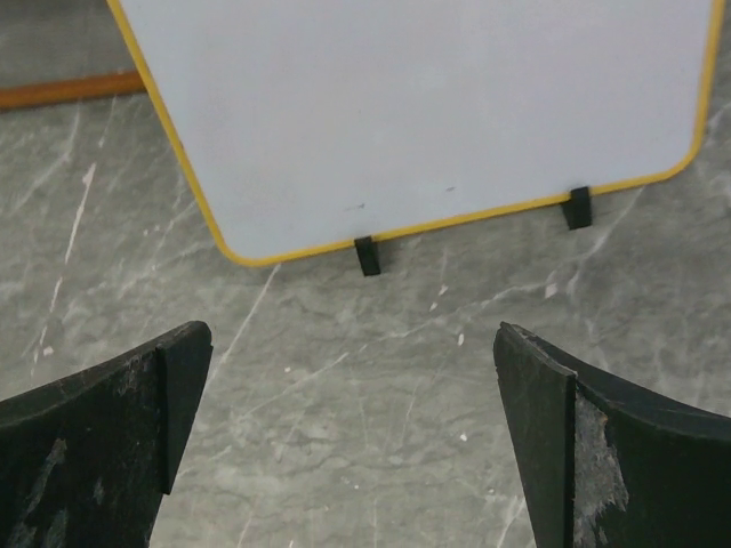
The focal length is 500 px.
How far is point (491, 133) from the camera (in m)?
0.330
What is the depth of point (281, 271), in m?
0.396
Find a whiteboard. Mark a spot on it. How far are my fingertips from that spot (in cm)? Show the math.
Where the fingertips would meet: pixel (350, 334), depth ≈ 14.9 cm
Whiteboard: pixel (386, 119), depth ≈ 32.1 cm
Forward = object depth - fingertip depth = 32.1 - 14.9 = 17.2 cm
Right of the fingertips ≈ 1.7 cm
Down from the fingertips ≈ -11.8 cm
Total distance = sqrt(forward^2 + right^2 + down^2) = sqrt(17.2^2 + 1.7^2 + (-11.8)^2) = 20.9 cm
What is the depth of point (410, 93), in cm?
31.3
